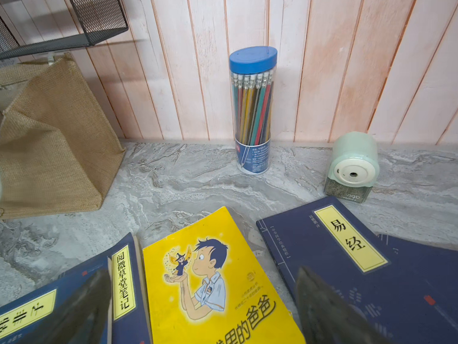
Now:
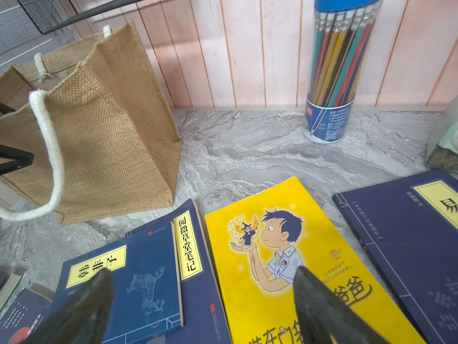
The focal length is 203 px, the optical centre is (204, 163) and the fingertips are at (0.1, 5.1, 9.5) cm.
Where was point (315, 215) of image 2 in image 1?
[238, 241]
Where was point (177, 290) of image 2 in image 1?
[108, 331]
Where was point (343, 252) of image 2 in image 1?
[257, 273]
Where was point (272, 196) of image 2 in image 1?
[205, 225]
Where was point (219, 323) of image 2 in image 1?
out of view
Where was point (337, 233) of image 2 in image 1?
[253, 257]
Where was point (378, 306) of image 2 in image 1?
[279, 320]
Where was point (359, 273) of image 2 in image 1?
[267, 291]
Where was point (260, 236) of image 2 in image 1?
[191, 265]
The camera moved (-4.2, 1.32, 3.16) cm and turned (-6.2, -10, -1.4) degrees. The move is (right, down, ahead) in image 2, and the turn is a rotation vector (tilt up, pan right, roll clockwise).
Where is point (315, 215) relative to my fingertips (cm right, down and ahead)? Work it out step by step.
Same point in image 1: (238, 241)
Lens distortion: small
With the camera's turn undone = (238, 241) rotated by (6.2, 10, 1.4) degrees = (272, 221)
Shift in x = 272 - 315 = -43 px
Pixels from centre = 272 - 204 = 68 px
Depth = (focal length · move right - pixels from centre · move ahead) / shift = (203 · (-4.2) - 68 · 3.16) / (-43) = (-852.6 - 214.88) / (-43) = -1067.48 / (-43) = 24.8 cm
Right of the camera ≈ 13.6 cm
Down from the camera ≈ 6.0 cm
Offset = (right, down, depth) - fingertips = (13.6, 6.0, 24.8) - (0.1, 5.1, 9.5) = (13.5, 0.9, 15.3) cm
If I closed now, would that point be between the fingertips? no
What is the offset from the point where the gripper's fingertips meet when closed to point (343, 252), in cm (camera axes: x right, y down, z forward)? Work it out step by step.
Same point in image 1: (257, 273)
Lens distortion: small
With the camera's turn undone = (257, 273) rotated by (6.2, 10, 1.4) degrees = (291, 253)
Shift in x = 291 - 343 = -52 px
Pixels from centre = 291 - 204 = 87 px
Depth = (focal length · move right - pixels from centre · move ahead) / shift = (203 · (-4.2) - 87 · 3.16) / (-52) = (-852.6 - 274.92) / (-52) = -1127.52 / (-52) = 21.7 cm
Right of the camera ≈ 14.9 cm
Down from the camera ≈ 8.9 cm
Offset = (right, down, depth) - fingertips = (14.9, 8.9, 21.7) - (0.1, 5.1, 9.5) = (14.8, 3.8, 12.2) cm
If I closed now, would that point be between the fingertips? no
